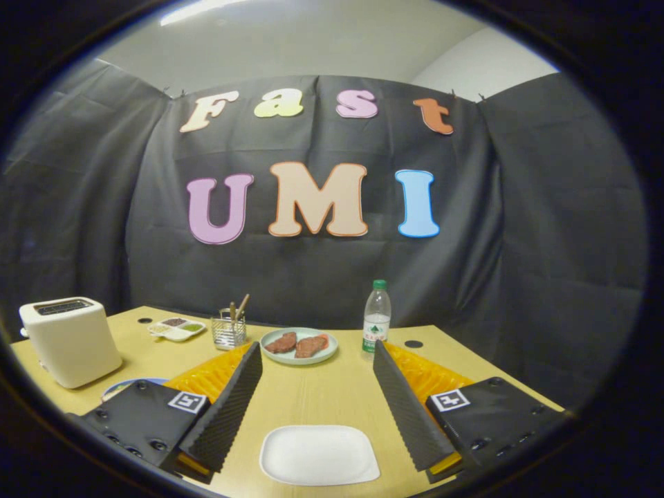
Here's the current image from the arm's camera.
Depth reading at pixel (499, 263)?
Maybe 83.5 cm.
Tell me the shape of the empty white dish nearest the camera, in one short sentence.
It is roughly rectangular with rounded corners.
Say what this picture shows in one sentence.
A two-fingered gripper is held over a light wooden table set with a toaster, a bottle and some dishes, in front of a black cloth backdrop with colorful letters.
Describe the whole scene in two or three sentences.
A fisheye view looks out between two black and orange gripper fingers at a pale wooden table. On it are a white toaster, a small divided dish, a wire utensil holder, a plate with what looks like two pieces of meat, a clear bottle with a green cap and an empty white dish. Behind the table hangs black cloth with large colorful letters reading "Fast UMI".
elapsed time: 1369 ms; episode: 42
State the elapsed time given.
The elapsed time is 1369 ms.
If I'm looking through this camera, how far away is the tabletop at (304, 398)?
About 34.0 cm from the camera.
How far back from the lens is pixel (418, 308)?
I'd estimate 80.9 cm.
